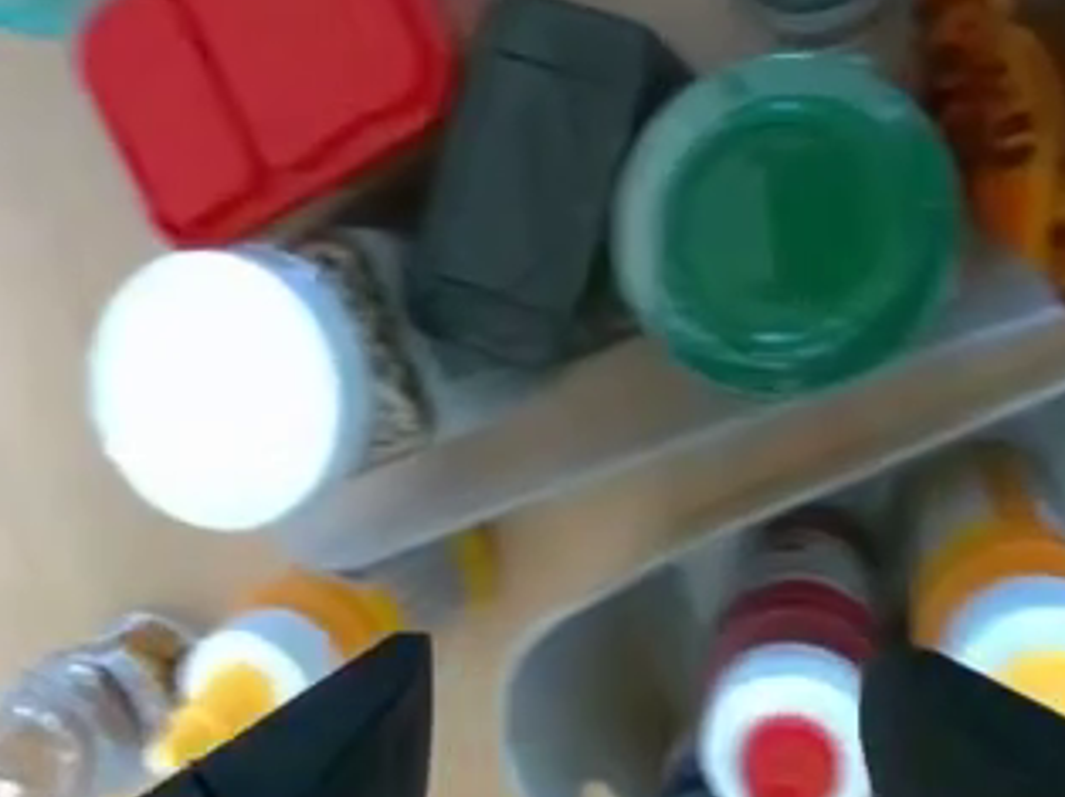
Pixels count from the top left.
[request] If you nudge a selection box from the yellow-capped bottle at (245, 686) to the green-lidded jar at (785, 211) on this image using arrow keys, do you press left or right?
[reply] right
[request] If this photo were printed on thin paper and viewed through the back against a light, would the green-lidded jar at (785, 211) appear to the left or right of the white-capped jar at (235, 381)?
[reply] left
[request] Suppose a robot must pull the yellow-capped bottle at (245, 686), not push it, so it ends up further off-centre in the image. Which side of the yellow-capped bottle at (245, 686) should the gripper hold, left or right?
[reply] left
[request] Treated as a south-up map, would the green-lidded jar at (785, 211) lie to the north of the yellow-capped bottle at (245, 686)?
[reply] no
